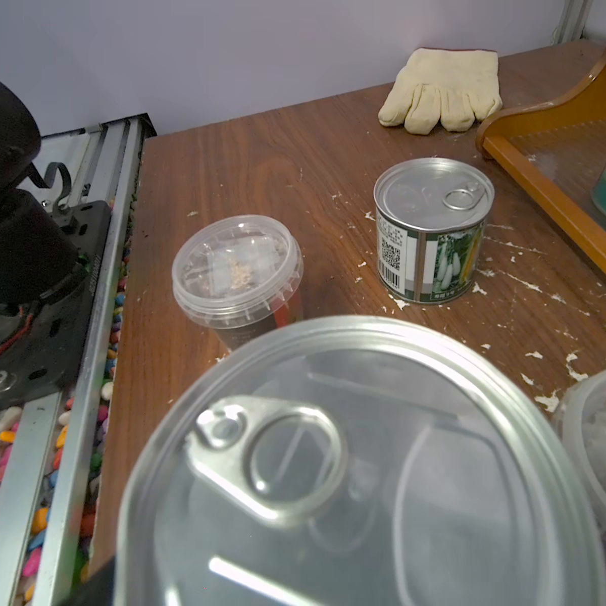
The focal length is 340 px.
To line the gripper up with the white-lidded jar seen at [238, 266], it needs to move 6cm to the left.
Aligning the TCP with the tin can seen at [434, 194] requires a shift to the right.
In the pointing direction, the distance still to close between the jaws and the white-lidded jar seen at [238, 266] is 11cm.
